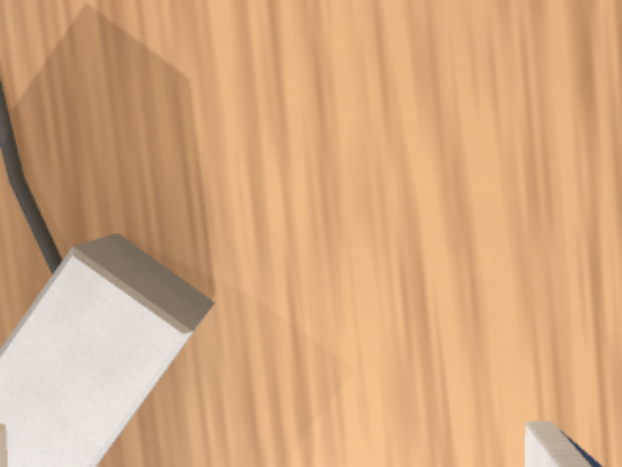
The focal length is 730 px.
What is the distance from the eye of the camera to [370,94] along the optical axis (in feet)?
0.695

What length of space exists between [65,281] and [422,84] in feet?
0.368

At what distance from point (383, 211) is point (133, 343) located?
0.269 ft

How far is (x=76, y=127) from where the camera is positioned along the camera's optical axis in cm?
21.3

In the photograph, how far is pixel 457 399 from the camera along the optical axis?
0.219m

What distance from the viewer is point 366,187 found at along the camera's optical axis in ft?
0.703

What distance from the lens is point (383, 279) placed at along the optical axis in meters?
0.216

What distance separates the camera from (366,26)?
0.690ft

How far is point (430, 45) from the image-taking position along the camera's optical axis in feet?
0.692

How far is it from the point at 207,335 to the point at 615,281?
0.122 meters

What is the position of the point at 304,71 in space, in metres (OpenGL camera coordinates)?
(-0.002, 0.047, -0.212)

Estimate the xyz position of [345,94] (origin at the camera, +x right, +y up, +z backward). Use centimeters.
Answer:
(1.0, 4.0, -21.2)

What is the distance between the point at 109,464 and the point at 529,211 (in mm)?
146

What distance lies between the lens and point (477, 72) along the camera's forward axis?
211 millimetres
